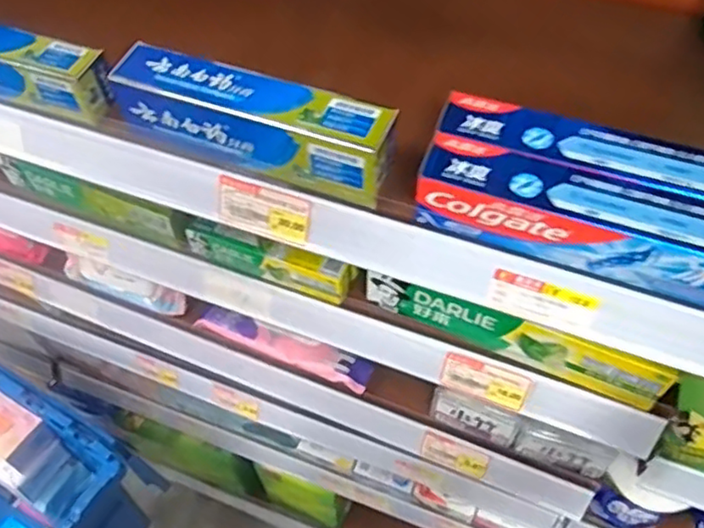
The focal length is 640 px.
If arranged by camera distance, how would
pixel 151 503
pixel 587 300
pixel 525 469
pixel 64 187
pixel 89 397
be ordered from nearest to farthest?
pixel 587 300 < pixel 64 187 < pixel 525 469 < pixel 89 397 < pixel 151 503

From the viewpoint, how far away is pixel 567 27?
0.662 m

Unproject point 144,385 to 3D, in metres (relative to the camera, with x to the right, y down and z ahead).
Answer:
(-0.390, 0.227, 1.203)

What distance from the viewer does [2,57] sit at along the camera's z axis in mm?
453

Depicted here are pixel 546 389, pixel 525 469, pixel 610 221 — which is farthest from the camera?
pixel 525 469

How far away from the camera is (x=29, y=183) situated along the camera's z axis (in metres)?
0.624

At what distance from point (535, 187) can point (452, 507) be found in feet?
2.675

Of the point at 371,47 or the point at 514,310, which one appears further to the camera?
the point at 371,47

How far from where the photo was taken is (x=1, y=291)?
3.393 feet

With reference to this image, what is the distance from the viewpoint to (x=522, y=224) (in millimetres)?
380

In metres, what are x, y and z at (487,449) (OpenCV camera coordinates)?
(0.140, 0.192, 0.676)

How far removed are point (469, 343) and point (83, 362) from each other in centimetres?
96.9

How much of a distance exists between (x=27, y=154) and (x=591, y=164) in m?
0.428

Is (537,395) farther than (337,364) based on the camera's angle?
No

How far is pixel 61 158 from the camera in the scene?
510 millimetres

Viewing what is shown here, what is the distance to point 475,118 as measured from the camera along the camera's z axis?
0.403m

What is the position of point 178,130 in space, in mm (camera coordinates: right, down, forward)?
(-119, -92, 435)

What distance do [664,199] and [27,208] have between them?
57.0 centimetres

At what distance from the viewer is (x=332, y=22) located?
0.717m

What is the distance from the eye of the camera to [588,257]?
0.381 metres

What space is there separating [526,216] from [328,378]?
379 millimetres

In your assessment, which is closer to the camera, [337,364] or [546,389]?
[546,389]

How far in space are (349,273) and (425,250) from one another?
144mm
